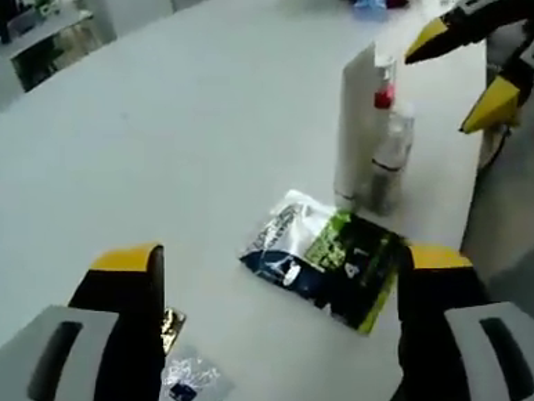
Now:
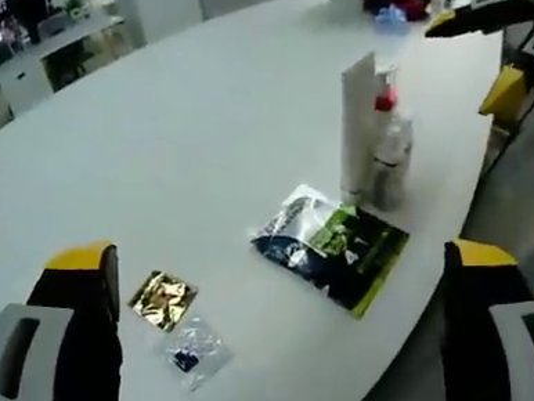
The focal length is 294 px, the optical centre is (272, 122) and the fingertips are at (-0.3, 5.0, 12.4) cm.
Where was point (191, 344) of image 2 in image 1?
[186, 376]
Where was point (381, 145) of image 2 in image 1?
[381, 147]
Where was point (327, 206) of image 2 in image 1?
[320, 214]
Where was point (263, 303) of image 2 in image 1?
[259, 327]
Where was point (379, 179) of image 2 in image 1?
[378, 183]
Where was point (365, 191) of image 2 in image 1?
[361, 196]
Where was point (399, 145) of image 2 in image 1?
[400, 147]
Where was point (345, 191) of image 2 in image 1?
[339, 196]
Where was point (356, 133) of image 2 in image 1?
[353, 133]
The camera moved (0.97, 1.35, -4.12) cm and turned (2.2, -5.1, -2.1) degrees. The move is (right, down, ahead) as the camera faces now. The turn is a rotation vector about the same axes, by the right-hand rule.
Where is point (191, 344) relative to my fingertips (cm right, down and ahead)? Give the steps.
In image 1: (186, 376)
Lens distortion: too large to triangulate
Depth ~ 22.1 cm
Right of the camera ~ -8.1 cm
Down from the camera ~ 21.9 cm
From the fingertips = (right, down, depth) - fingertips = (-8.1, 21.9, 22.1) - (-0.3, 5.0, 12.4) = (-7.8, 16.9, 9.7) cm
If I closed now, would that point be between the fingertips? no
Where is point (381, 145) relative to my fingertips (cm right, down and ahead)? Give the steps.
In image 1: (381, 147)
Lens distortion: small
Without the rotation = (381, 147) rotated by (-2.2, 5.1, 2.1) degrees = (411, 164)
Disparity in x = 411 - 381 = 30 px
Pixels from centre = 411 - 272 = 139 px
Depth = (focal length * move right - pixels from centre * move ahead) / disparity = (294 * 0.97 - 139 * (-4.12)) / 30 = (285.18 - (-572.68)) / 30 = 857.86 / 30 = 28.6 cm
Right of the camera ~ 11.1 cm
Down from the camera ~ 2.4 cm
From the fingertips = (right, down, depth) - fingertips = (11.1, 2.4, 28.6) - (-0.3, 5.0, 12.4) = (11.4, -2.6, 16.2) cm
If I closed now, would that point be between the fingertips? no
